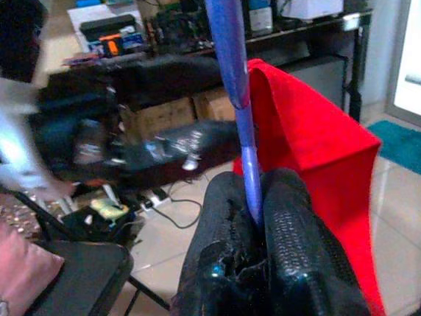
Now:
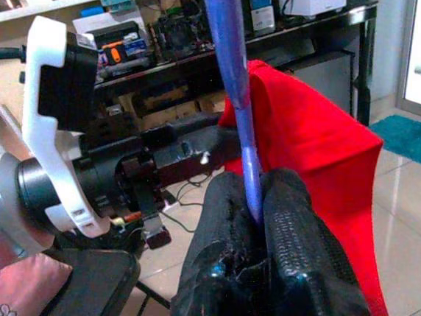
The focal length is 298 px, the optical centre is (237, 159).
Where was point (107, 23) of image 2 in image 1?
[103, 15]
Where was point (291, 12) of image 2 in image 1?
[288, 15]
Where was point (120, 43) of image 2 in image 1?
[118, 36]
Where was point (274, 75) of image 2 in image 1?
moved
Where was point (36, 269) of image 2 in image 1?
[28, 259]
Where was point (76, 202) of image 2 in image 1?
moved
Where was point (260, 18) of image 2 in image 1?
[258, 18]
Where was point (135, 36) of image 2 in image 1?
[131, 29]
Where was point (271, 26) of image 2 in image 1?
[269, 27]
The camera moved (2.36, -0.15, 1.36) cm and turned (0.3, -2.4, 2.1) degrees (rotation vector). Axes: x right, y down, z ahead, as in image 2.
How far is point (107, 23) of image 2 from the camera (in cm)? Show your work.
Same point in image 1: (103, 15)
Lens distortion: small
With the camera's turn undone = (103, 15) rotated by (-0.3, 2.4, -2.1) degrees = (113, 24)
Parallax in x = 113 − 107 = 6 px, too small to triangulate
Estimated depth ≈ 114.5 cm
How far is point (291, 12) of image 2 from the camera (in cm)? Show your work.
Same point in image 1: (288, 15)
Lens distortion: small
With the camera's turn undone = (288, 15) rotated by (-0.3, 2.4, -2.1) degrees = (295, 14)
Parallax in x = 295 − 291 = 4 px, too small to triangulate
Estimated depth ≈ 122.7 cm
